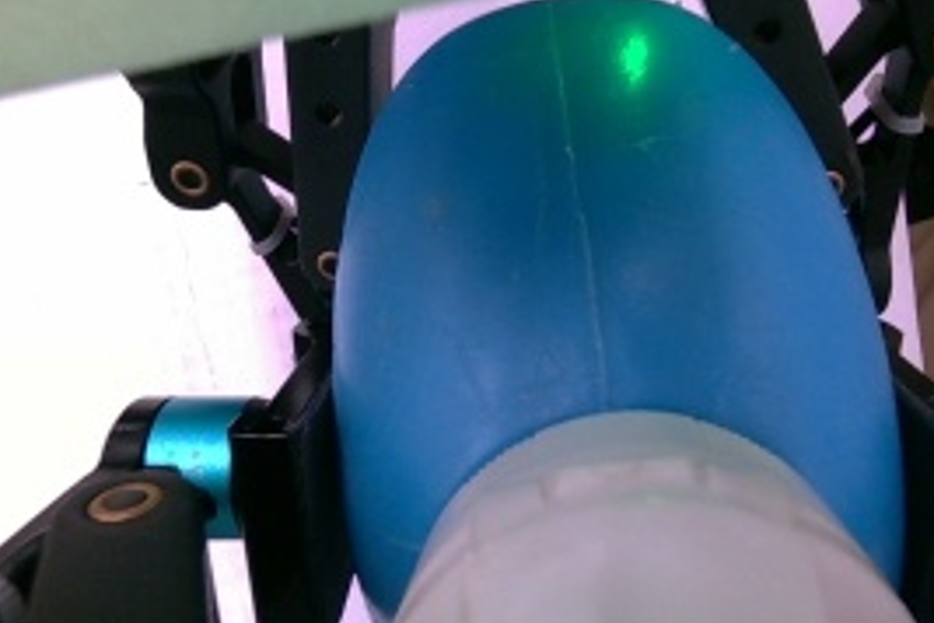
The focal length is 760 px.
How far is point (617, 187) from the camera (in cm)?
7.4
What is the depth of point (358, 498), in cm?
8.3
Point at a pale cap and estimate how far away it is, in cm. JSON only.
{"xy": [655, 607], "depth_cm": 5.3}
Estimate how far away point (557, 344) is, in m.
0.071
